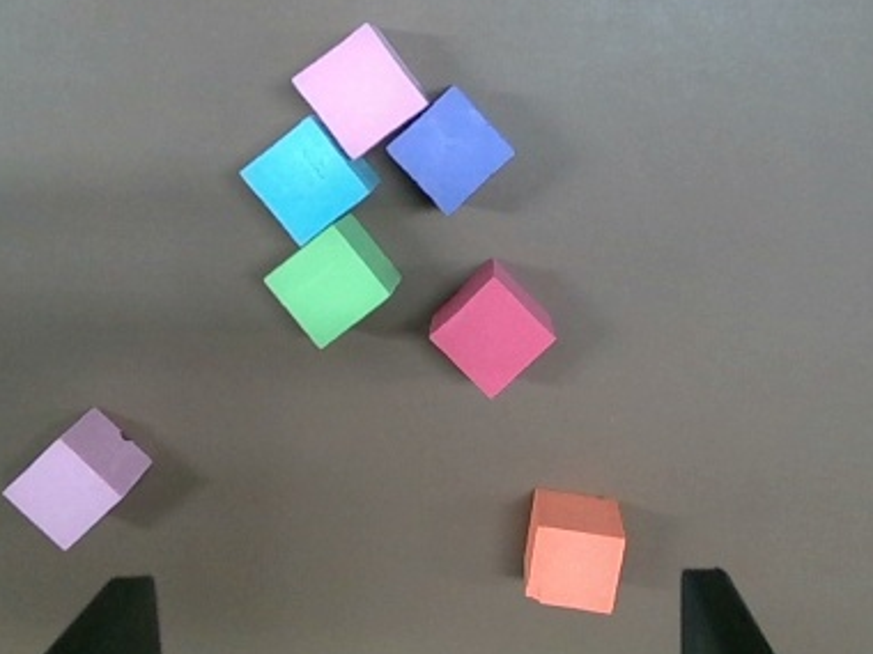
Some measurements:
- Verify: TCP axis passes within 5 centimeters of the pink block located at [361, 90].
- no
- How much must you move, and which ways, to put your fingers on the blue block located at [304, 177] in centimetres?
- 9.7 centimeters to the left, 6.5 centimeters up and 41.0 centimeters forward
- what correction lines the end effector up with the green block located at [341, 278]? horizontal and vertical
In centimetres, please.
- 7.5 centimeters to the left and 0.0 centimeters up
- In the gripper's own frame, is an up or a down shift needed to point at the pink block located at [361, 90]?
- up
